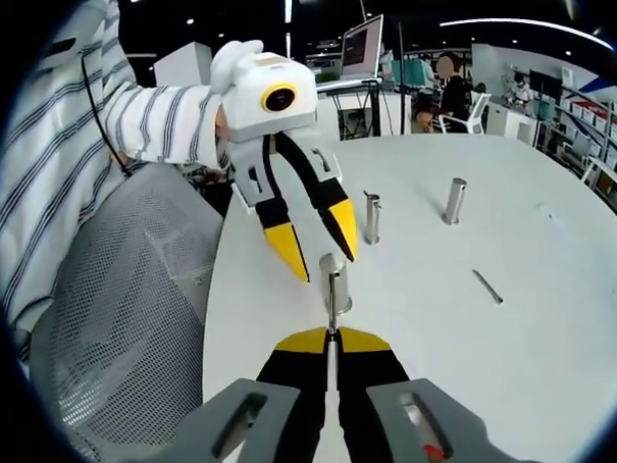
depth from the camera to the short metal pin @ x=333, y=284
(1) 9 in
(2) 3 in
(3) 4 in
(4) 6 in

(4)

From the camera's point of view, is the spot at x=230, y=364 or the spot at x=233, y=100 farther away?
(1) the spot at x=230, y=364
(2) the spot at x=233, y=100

(1)

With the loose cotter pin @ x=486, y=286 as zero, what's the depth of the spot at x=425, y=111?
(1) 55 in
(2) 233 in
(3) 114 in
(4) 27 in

(1)

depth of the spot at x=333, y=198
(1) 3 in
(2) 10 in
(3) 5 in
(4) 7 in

(4)

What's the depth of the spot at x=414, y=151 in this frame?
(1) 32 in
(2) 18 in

(2)

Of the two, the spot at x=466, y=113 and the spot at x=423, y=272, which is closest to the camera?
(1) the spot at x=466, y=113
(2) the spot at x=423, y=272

(2)

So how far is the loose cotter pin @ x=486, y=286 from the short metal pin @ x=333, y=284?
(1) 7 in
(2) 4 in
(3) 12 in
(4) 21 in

(1)

